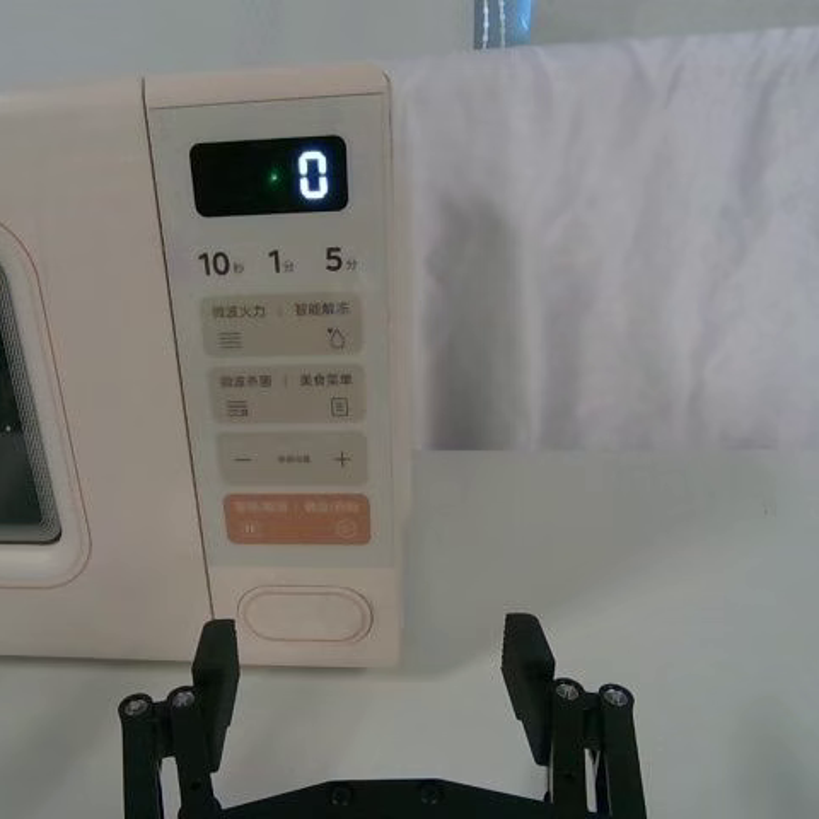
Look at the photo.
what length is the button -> 5.7 cm
